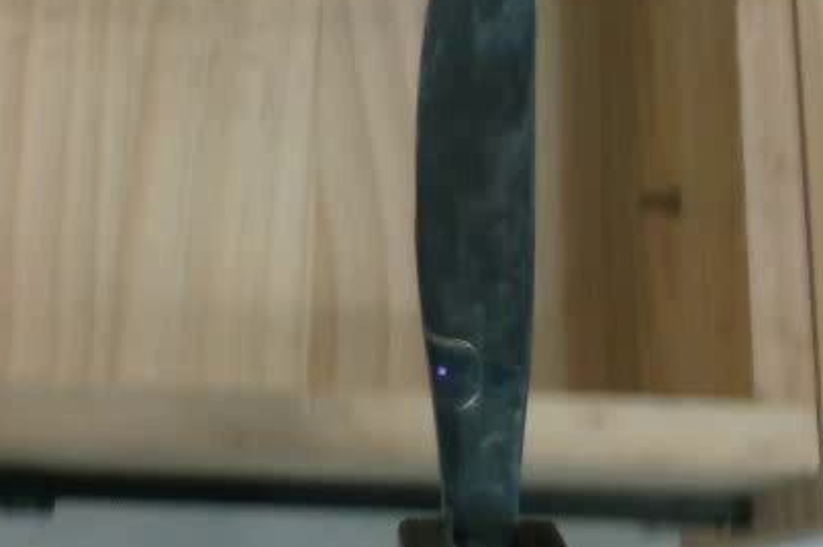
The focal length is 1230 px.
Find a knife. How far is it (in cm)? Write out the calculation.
Position in the image: (478, 241)
Edge pixels: (417, 233), (534, 233)
Apparent size = 534 − 417 = 117 px
Physical size ≈ 1.6 cm
Depth = focal length × physical size / apparent size = 1230 × 1.6 / 117 = 16.8 cm
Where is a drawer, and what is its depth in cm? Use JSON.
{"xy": [29, 182], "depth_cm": 40.9}
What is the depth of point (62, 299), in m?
0.399
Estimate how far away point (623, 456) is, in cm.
29.0
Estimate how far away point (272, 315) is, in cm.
39.8
